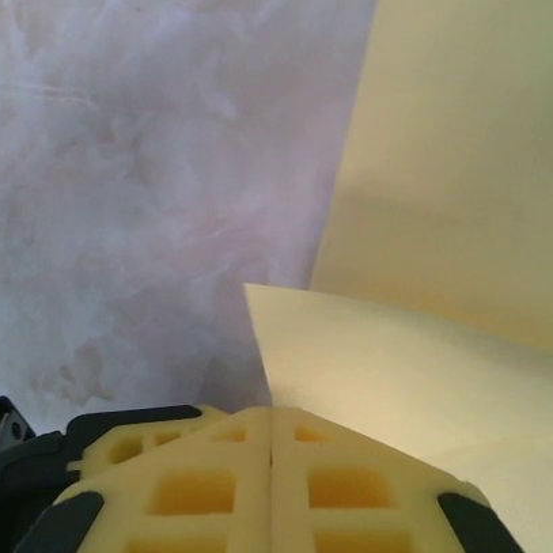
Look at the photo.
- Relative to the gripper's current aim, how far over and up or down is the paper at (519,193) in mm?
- Translate 55 millimeters right and 28 millimeters up.
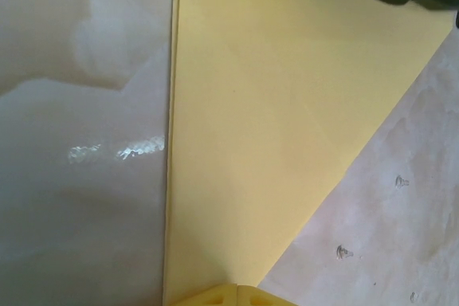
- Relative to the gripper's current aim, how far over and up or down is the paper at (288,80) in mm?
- Translate 16 millimeters right and 59 millimeters up.
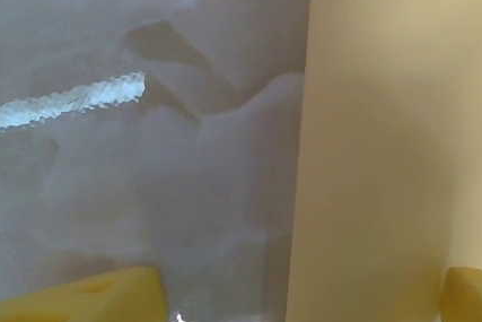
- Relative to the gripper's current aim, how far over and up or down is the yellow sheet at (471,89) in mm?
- Translate 37 millimeters right and 36 millimeters up.
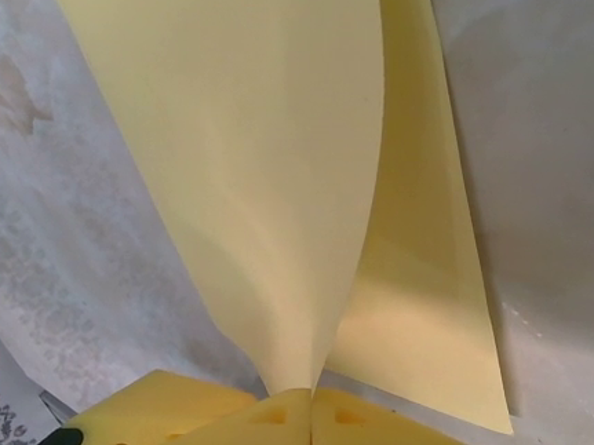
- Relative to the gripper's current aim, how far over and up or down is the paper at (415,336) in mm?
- Translate 21 millimeters right and 1 millimeter up.
